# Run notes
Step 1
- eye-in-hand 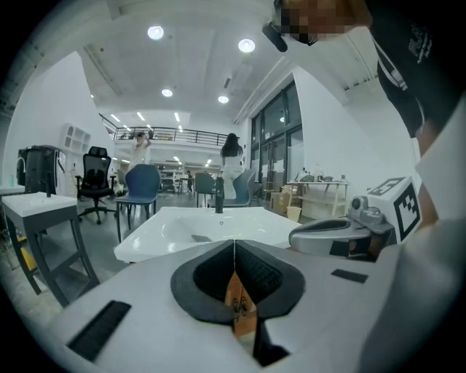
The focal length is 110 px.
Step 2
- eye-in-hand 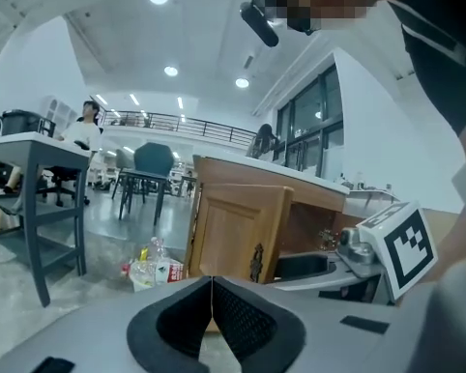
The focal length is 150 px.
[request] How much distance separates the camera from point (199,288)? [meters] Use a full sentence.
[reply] The range from the camera to point (199,288) is 0.08m.
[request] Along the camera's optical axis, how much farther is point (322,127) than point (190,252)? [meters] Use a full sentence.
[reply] Point (322,127) is farther from the camera than point (190,252) by 3.19m.
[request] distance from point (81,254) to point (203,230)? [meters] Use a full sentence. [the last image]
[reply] A string stretched from point (81,254) to point (203,230) would measure 0.85m.
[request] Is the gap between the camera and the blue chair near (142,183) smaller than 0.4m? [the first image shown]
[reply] no
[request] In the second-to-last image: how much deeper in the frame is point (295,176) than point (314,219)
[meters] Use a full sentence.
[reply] Seen from the camera, point (295,176) lies further off than point (314,219) by about 1.26m.
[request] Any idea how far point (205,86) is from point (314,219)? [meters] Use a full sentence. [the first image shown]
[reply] Point (205,86) and point (314,219) sit about 6.32m from each other.
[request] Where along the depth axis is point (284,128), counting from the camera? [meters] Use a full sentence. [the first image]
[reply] Measured from the camera, point (284,128) is 3.36m away.
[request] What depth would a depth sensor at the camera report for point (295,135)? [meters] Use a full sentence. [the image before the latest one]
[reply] The camera's distance to point (295,135) comes out to 3.12m.
